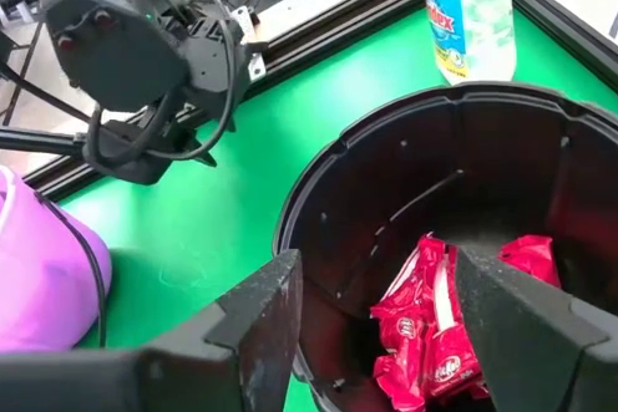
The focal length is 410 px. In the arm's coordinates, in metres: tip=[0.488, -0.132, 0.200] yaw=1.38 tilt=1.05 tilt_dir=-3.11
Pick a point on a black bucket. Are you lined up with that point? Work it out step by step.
Black bucket: at (588, 192)
Where the gripper would land if lowered straight down: (455, 389)
Offset right in the image ~ 0.088 m
Offset up in the image ~ 0.079 m
Image right, in the arm's axes = (cos(yaw), sin(yaw)) = (cos(1.38), sin(1.38)) = (0.190, 0.982)
Image up, in the arm's axes = (-sin(yaw), cos(yaw)) = (-0.982, 0.190)
Move = offset right * image right + offset up * image up = 0.088 * (0.190, 0.982) + 0.079 * (-0.982, 0.190) = (-0.061, 0.101) m
New position = tip + move = (0.488, -0.132) + (-0.061, 0.101) = (0.427, -0.031) m
Distance to move = sqrt((-0.061)**2 + 0.101**2) = 0.118 m
Lined up (within 0.02 m)? 0.118 >= 0.02, so no
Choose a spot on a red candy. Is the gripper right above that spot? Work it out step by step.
Red candy: at (439, 329)
Where the gripper would land if lowered straight down: (455, 389)
Offset right in the image ~ -0.005 m
Offset up in the image ~ 0.036 m
Image right, in the arm's axes = (cos(yaw), sin(yaw)) = (cos(1.38), sin(1.38)) = (0.190, 0.982)
Image up, in the arm's axes = (-sin(yaw), cos(yaw)) = (-0.982, 0.190)
Move = offset right * image right + offset up * image up = -0.005 * (0.190, 0.982) + 0.036 * (-0.982, 0.190) = (-0.036, 0.002) m
New position = tip + move = (0.488, -0.132) + (-0.036, 0.002) = (0.452, -0.130) m
Distance to move = sqrt((-0.036)**2 + 0.002**2) = 0.036 m
Lined up (within 0.02 m)? 0.036 >= 0.02, so no
